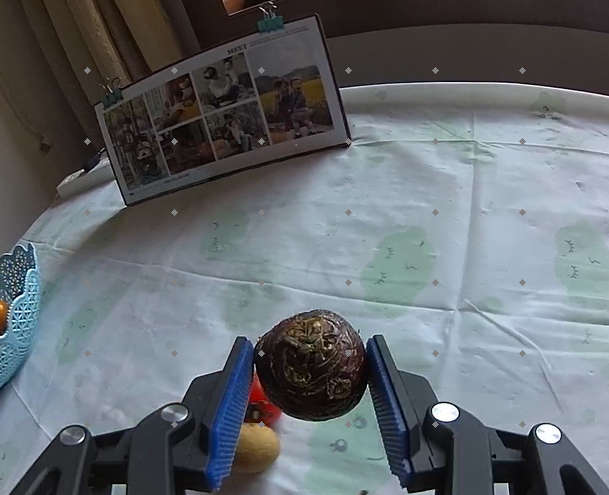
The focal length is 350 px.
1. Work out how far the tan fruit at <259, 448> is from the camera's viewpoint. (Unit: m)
~0.136 m
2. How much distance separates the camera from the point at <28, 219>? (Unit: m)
~0.743 m
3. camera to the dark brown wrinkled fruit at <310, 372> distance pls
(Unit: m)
~0.107 m
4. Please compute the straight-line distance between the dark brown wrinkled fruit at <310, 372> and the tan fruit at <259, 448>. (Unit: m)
~0.061 m
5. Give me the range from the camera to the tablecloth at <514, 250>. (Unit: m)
~0.194 m
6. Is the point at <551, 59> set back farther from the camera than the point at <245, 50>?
yes
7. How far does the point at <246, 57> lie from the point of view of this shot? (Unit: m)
~0.327 m
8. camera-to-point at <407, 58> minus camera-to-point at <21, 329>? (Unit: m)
~0.358 m
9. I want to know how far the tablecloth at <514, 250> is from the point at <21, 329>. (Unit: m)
~0.392 m
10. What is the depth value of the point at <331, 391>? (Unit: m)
~0.105 m
